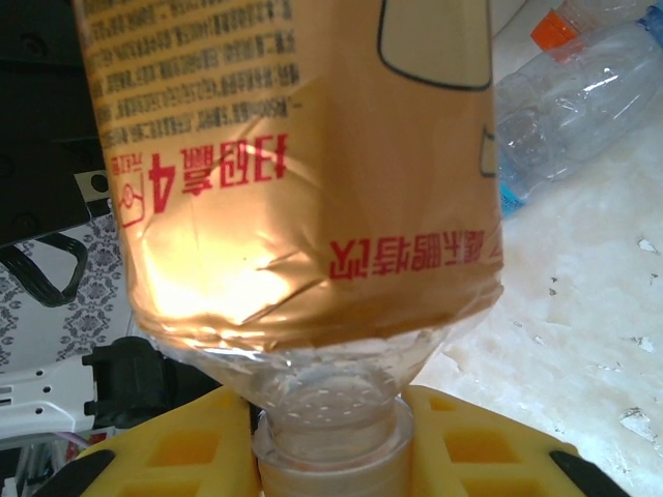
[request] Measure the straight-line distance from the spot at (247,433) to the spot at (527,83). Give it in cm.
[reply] Going straight from the spot at (247,433) to the spot at (527,83) covers 26.0 cm.
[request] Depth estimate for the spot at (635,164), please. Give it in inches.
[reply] The range from the camera to the spot at (635,164) is 9.2 in.
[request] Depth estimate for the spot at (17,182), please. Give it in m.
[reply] From where the picture was taken, the spot at (17,182) is about 0.105 m away.
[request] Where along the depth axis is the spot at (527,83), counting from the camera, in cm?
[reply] The spot at (527,83) sits 24.8 cm from the camera.
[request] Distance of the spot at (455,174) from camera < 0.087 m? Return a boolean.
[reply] True
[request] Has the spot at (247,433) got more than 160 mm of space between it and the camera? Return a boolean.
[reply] False
